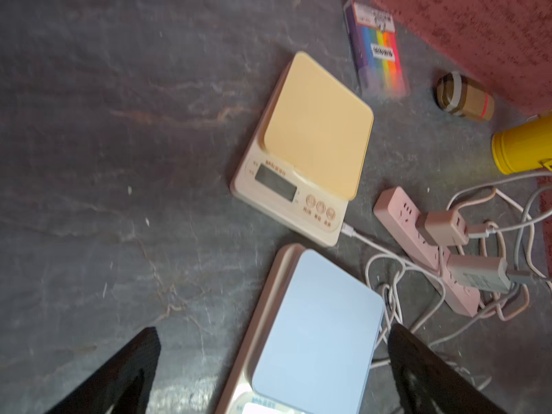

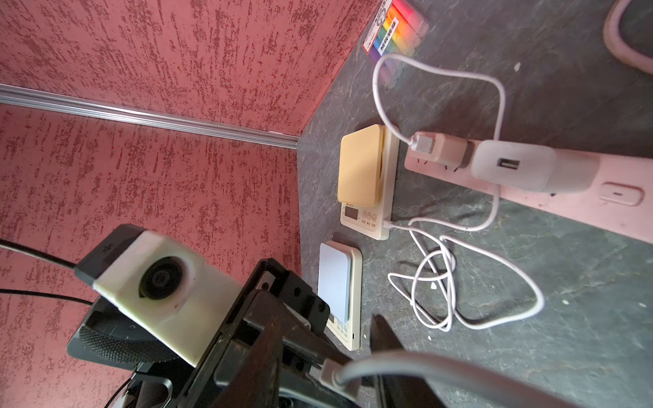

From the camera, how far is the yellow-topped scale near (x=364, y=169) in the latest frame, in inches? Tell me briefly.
Maybe 15.5 inches.
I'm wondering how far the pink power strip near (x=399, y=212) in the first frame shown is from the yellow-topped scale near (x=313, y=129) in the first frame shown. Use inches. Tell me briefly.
Just about 6.3 inches.
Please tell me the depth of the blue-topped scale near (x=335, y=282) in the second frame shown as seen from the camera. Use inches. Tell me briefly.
18.3 inches, roughly.
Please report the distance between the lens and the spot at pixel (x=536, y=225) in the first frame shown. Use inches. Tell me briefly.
It's 22.5 inches away.
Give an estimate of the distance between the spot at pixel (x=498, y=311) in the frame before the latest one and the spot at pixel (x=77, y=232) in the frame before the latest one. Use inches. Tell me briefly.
It's about 23.9 inches.
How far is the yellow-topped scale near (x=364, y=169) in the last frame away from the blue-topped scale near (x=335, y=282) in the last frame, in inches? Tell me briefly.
Around 8.7 inches, point to point.
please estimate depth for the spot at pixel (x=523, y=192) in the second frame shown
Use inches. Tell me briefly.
Approximately 7.5 inches.
